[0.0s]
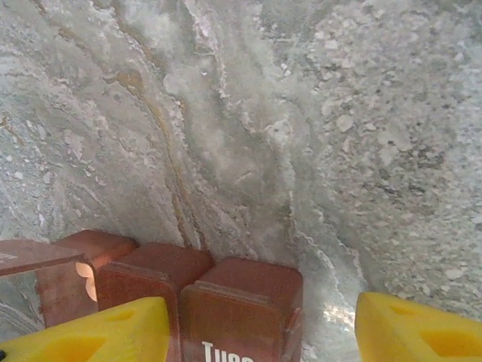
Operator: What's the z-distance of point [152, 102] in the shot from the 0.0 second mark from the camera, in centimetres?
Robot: I'd say 10.9 centimetres.
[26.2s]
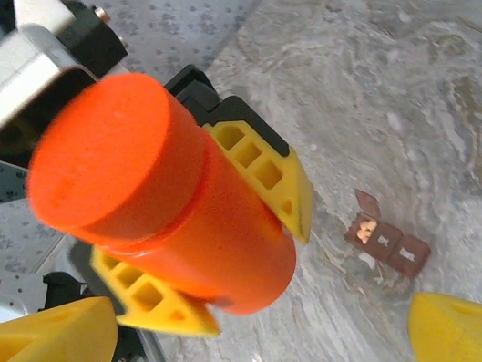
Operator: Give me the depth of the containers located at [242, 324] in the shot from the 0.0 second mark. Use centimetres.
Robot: The camera is 8.5 centimetres from the containers located at [242, 324] in the shot from the 0.0 second mark.
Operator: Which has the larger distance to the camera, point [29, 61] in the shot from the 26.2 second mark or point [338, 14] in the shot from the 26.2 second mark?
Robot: Point [338, 14] in the shot from the 26.2 second mark is the more distant one.
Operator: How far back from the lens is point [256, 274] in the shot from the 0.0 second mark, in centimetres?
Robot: Depth: 9.6 centimetres.
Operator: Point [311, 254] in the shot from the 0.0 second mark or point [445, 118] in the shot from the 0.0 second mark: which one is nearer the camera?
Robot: Point [445, 118] in the shot from the 0.0 second mark is nearer.
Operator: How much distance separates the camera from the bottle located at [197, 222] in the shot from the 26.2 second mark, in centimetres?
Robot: It's about 10.5 centimetres away.
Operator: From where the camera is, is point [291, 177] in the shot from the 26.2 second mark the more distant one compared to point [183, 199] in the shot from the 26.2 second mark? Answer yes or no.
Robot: Yes.
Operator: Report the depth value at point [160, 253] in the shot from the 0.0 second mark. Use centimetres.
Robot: Close to 10.8 centimetres.
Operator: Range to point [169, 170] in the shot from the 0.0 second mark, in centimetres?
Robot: That's 11.3 centimetres.
